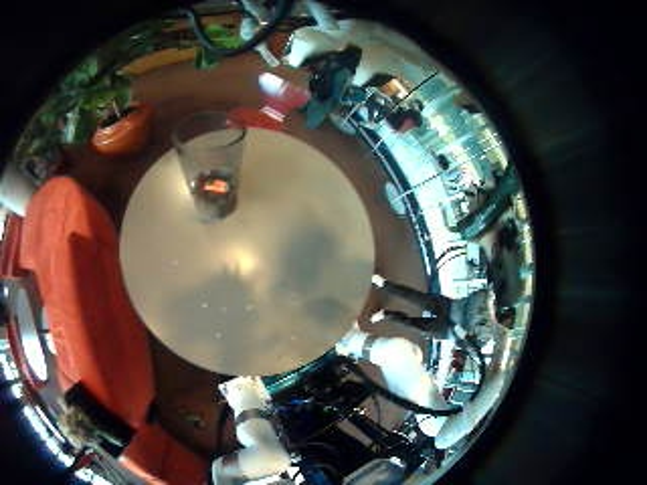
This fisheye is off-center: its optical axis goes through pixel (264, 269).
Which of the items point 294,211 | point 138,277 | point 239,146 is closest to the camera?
point 239,146

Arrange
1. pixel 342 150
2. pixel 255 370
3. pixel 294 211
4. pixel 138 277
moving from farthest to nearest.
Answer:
pixel 342 150, pixel 294 211, pixel 255 370, pixel 138 277

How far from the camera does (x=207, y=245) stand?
1.283ft

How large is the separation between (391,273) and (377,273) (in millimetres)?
338

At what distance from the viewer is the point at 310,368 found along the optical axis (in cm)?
49.4

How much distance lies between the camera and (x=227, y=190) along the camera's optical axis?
295 millimetres

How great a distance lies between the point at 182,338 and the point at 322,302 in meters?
0.422

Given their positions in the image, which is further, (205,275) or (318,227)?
(318,227)

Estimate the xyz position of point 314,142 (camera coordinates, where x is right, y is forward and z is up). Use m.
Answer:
(0.687, 1.614, 1.728)

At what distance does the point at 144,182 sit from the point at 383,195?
2.858 metres

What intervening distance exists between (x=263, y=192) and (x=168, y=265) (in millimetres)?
352

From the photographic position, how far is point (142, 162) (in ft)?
3.187

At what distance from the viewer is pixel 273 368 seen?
396mm

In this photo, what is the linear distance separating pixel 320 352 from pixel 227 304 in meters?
0.337

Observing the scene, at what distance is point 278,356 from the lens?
403 mm

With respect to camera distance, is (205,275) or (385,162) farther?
(385,162)

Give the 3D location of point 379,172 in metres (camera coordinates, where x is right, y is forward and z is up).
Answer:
(2.024, 1.944, 1.694)

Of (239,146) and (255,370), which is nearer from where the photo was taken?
(239,146)

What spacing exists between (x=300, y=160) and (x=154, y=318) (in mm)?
719

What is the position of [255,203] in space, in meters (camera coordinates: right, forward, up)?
(-0.025, 0.436, 0.200)

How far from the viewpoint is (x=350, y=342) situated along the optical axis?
0.478 meters

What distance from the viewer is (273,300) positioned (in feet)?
1.379

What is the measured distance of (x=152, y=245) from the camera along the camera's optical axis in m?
0.353
